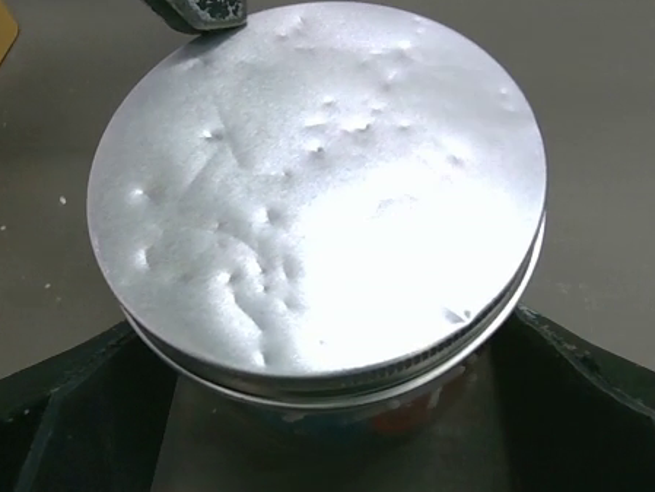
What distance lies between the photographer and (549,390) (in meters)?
0.108

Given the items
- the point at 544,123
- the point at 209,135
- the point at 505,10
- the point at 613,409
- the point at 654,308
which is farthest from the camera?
the point at 505,10

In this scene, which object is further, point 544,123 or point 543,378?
point 544,123

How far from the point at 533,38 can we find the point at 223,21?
12.7 centimetres

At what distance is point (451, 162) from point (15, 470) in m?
0.080

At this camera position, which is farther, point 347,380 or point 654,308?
point 654,308

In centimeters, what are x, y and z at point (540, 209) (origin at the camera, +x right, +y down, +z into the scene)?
(3.5, -0.6, 9.4)

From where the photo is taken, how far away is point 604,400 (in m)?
0.085

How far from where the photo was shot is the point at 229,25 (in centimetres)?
11.6

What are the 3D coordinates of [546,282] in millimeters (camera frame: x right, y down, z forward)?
(60, 10, 156)

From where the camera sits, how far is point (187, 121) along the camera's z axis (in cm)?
10.7

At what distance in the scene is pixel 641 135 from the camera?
17.4 centimetres

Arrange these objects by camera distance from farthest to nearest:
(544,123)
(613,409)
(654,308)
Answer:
(544,123) → (654,308) → (613,409)

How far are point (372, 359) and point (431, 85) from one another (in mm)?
53

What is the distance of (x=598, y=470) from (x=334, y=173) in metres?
0.063

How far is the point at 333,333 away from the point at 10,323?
0.413 ft

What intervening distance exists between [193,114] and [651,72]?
0.156 metres

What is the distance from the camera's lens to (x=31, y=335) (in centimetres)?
16.6

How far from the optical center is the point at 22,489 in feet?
0.251

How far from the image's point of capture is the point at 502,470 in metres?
0.136

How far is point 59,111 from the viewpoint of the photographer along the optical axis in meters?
0.204

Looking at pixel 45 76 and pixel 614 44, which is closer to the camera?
pixel 614 44

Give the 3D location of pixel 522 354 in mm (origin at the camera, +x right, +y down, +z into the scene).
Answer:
(42, 23, 123)
